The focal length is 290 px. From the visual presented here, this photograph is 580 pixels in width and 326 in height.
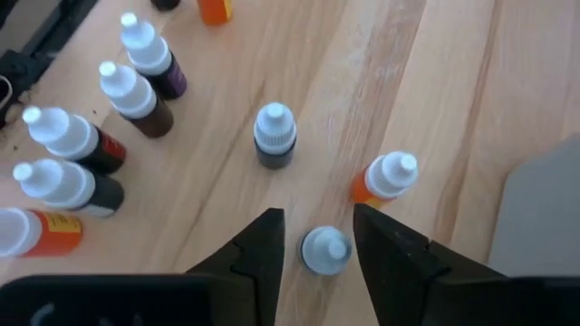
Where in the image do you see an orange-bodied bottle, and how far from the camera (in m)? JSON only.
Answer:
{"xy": [382, 177], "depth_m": 0.117}

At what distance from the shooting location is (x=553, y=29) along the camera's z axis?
0.612 ft

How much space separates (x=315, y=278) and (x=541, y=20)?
8.45 inches

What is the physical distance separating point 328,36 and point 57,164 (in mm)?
149

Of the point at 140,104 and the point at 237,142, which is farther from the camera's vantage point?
the point at 237,142

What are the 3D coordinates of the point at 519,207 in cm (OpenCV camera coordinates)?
(10.6, 2.0, 13.6)

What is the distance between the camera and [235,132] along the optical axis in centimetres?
15.5

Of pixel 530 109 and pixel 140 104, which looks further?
pixel 530 109

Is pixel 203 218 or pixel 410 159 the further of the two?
pixel 203 218

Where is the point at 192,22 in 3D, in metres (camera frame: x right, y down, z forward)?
(-0.059, -0.084, 0.173)

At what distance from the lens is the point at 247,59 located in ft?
0.552

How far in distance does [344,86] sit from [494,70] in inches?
3.65

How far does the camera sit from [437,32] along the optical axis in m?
0.181

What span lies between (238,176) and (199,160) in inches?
0.85

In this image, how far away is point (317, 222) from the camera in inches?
5.69

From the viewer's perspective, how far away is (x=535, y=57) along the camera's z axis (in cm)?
18.0

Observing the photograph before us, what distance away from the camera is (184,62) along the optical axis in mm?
165

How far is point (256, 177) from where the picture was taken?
0.149 metres
